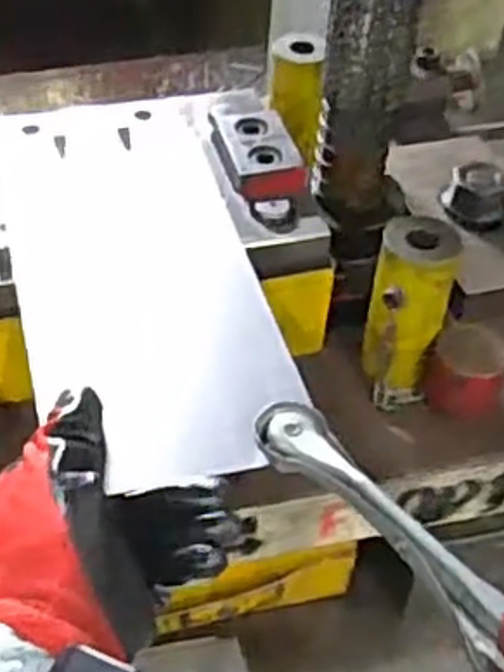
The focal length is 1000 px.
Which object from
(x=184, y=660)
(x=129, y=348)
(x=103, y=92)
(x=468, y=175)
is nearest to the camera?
(x=129, y=348)

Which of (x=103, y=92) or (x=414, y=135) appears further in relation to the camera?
(x=103, y=92)

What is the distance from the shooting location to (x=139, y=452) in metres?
0.438

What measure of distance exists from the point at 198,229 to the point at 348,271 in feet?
0.357

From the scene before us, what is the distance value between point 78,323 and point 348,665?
0.273m

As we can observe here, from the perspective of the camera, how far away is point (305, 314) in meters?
0.580

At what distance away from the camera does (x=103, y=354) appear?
473 millimetres

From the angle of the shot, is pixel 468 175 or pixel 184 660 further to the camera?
pixel 468 175

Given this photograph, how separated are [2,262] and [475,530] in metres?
0.309

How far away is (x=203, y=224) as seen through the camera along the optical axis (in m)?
0.547

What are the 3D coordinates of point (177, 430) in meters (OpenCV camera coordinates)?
(-0.034, 0.042, 0.449)

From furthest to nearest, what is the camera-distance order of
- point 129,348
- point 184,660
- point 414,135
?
point 414,135 > point 184,660 > point 129,348

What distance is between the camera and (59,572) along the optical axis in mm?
350

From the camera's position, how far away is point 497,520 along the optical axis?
1.941ft

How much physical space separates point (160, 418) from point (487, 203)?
300 millimetres

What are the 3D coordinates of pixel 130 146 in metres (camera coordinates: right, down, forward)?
(-0.073, -0.113, 0.592)

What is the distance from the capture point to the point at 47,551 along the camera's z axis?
1.162 ft

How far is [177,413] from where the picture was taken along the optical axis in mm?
455

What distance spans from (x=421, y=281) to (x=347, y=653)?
234 mm

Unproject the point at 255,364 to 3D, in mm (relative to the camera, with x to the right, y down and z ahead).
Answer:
(1, 13, 473)

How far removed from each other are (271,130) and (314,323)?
0.379 ft

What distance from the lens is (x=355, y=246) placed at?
2.003 ft
